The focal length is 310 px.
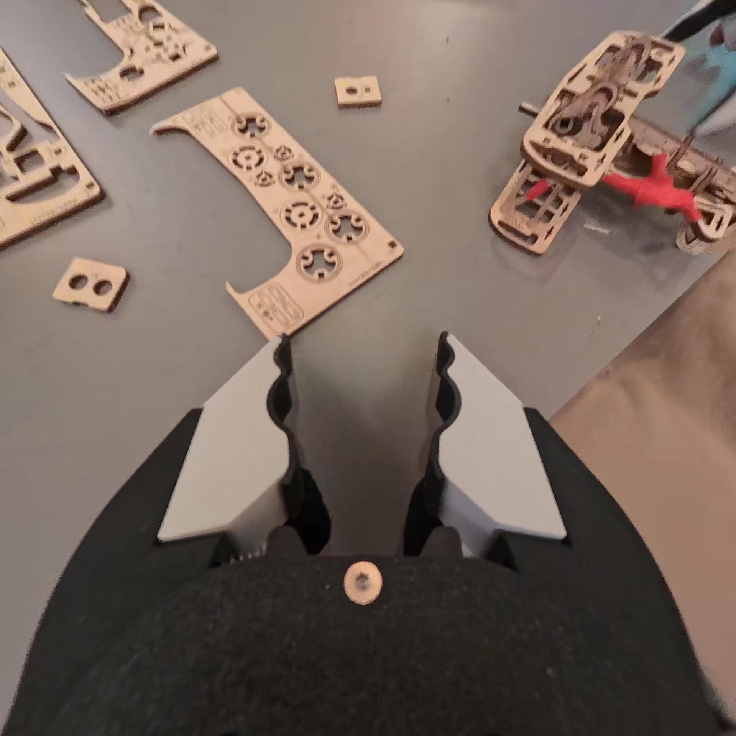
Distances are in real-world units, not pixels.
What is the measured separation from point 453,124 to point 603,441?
21.8cm

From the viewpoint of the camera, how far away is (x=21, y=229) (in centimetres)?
16.6

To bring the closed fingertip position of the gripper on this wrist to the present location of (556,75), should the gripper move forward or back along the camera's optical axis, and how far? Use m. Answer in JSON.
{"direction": "forward", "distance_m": 0.076}

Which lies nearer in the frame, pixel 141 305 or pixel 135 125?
pixel 141 305

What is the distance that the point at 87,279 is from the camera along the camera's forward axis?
0.537 feet

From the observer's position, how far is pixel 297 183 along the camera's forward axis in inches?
7.32

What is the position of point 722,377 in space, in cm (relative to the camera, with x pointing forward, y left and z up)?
(16.6, -19.1, -0.5)

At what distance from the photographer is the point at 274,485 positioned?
6.9 cm

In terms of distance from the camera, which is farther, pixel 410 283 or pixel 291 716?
pixel 410 283

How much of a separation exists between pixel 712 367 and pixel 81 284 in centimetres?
34.1

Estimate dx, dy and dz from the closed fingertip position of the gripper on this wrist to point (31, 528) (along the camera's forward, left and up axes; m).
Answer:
(-0.024, 0.141, -0.082)

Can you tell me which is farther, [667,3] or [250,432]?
[667,3]

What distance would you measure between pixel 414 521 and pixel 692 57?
1.320 feet

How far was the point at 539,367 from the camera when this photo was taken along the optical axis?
0.16 m

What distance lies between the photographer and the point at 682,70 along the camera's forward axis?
0.776ft

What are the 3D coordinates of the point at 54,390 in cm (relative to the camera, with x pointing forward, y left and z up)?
(14.6, 14.9, -1.1)

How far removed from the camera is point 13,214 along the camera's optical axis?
6.63 inches

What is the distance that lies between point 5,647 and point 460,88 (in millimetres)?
381

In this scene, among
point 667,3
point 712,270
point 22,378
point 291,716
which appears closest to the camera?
point 291,716

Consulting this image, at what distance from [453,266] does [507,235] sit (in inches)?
1.50

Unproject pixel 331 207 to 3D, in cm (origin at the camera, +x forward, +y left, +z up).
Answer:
(18.3, 2.2, 9.5)

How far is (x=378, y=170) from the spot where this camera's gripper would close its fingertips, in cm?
11.9

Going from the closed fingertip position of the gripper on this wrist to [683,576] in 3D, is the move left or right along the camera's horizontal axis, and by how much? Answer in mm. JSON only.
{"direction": "right", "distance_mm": 144}

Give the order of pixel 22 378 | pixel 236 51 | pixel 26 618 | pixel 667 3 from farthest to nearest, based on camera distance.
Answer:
1. pixel 667 3
2. pixel 236 51
3. pixel 22 378
4. pixel 26 618

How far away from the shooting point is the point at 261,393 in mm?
97

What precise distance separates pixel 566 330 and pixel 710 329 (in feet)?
0.28

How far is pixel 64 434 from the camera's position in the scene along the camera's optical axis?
0.462 ft
